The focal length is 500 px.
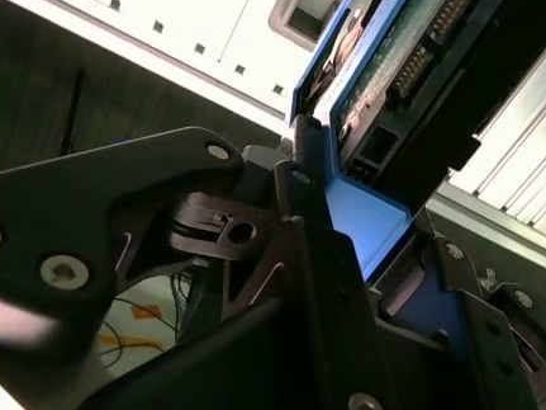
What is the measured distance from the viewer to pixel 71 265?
0.072 m

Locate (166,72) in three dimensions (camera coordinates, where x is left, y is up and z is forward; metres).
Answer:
(0.098, 0.122, 0.473)

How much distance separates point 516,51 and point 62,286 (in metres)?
0.104

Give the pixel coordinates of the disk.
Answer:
[422, 32]

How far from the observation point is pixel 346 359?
74 millimetres

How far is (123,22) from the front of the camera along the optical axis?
1.493 feet

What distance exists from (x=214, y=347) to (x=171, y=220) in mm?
42

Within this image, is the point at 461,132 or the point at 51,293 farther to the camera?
the point at 461,132

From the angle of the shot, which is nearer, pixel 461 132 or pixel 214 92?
pixel 461 132

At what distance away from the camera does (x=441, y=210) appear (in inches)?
21.09

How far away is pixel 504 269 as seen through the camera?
5.214ft

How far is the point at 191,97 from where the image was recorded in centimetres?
134.3

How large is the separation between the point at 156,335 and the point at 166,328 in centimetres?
5.1

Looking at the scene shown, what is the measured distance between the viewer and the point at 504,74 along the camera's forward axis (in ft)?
0.370

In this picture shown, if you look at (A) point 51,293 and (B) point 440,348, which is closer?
(A) point 51,293

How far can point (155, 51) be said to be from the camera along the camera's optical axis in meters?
0.472

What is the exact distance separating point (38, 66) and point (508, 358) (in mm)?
1445

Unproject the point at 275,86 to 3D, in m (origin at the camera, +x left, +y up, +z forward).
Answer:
(-0.003, 0.112, 0.480)
